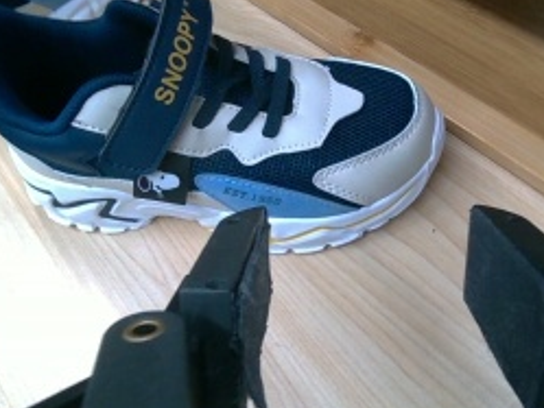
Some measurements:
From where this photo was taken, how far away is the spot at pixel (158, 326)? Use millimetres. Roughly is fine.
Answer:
72 millimeters
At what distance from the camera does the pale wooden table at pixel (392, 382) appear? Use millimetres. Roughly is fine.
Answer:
195 millimeters
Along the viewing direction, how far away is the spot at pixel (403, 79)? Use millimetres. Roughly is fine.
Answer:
210 millimeters
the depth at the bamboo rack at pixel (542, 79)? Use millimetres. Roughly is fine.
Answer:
240 millimeters
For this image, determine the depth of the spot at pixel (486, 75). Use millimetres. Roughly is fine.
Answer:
250 millimeters
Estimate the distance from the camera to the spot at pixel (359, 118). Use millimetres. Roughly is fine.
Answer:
204 millimeters
